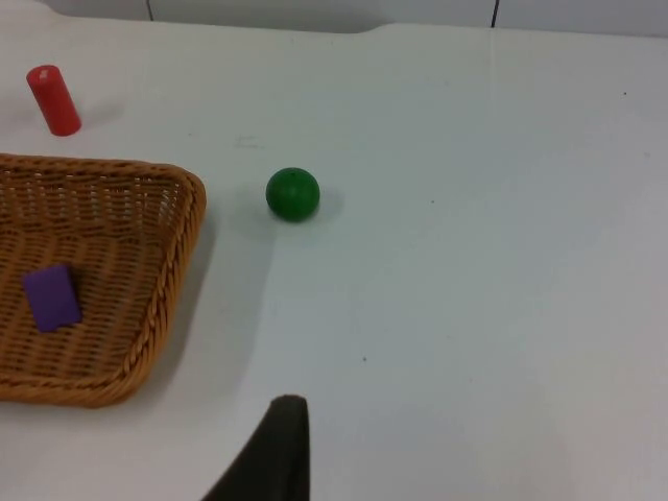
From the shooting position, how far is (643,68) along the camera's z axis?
0.695 m

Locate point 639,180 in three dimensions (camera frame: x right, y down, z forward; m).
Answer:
(0.274, -0.079, 0.574)

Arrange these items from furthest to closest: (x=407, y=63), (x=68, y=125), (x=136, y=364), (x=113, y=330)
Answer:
(x=407, y=63), (x=68, y=125), (x=113, y=330), (x=136, y=364)

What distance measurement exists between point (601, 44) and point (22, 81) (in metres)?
0.636

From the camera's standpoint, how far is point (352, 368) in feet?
1.456

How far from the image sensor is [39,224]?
0.522 m

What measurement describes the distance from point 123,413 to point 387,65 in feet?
1.532

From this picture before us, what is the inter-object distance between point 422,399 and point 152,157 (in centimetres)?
34.3

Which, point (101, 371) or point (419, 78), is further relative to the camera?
point (419, 78)

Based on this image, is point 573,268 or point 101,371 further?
point 573,268

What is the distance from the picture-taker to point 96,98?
0.657m

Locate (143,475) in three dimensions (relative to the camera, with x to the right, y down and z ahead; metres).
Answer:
(-0.116, 0.127, 0.395)

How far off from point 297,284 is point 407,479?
0.172 meters

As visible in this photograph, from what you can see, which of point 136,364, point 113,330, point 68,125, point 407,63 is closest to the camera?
point 136,364

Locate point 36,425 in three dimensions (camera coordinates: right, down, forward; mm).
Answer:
(-193, 102, 417)

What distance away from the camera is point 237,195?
1.843 ft

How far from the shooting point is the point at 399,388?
43.4cm

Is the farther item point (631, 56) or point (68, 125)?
point (631, 56)

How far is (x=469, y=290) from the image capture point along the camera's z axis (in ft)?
1.609

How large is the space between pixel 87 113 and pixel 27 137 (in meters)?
0.061

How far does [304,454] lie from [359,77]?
63.2cm

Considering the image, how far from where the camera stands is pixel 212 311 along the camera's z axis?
477 mm

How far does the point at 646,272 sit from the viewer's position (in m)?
0.502
